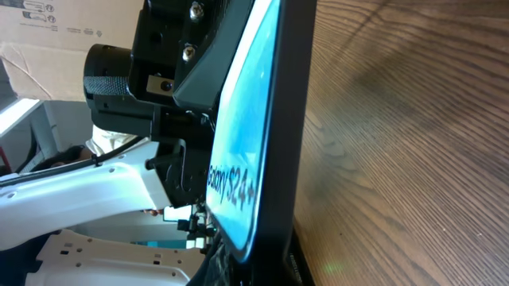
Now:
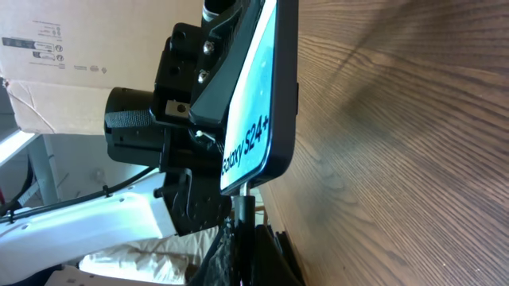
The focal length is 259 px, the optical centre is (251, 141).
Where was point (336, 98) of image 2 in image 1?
[342, 62]
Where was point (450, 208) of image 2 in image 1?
[456, 172]
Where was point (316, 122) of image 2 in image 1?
[319, 88]
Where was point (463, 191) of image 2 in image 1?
[472, 155]
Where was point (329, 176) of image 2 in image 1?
[330, 144]
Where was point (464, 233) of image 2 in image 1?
[468, 197]
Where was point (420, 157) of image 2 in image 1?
[428, 120]
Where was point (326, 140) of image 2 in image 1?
[329, 106]
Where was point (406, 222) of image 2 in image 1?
[408, 188]
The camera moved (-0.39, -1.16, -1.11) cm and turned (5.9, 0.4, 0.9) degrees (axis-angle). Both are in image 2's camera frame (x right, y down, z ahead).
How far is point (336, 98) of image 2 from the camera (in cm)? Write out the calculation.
Same point in image 1: (342, 62)
Lens distortion: small
With the camera's turn undone = (342, 62) rotated by (-5.9, -0.4, -0.9) degrees = (337, 89)
Parallax in y = 89 - 98 = -9 px, too small to triangulate
Depth by eye ≈ 34.8 cm
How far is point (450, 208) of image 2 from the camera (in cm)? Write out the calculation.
Same point in image 1: (456, 172)
Lens distortion: small
With the camera's turn undone = (456, 172) rotated by (-5.9, -0.4, -0.9) degrees = (457, 196)
Parallax in y = 196 - 208 = -12 px
Pixels from centre = 196 - 141 = 55 px
Depth = (focal length × move down - pixels from centre × move ahead) / parallax = (259 × (-1.16) - 55 × (-1.11)) / (-12) = (-300.44 - (-61.05)) / (-12) = -239.39 / (-12) = 19.9 cm
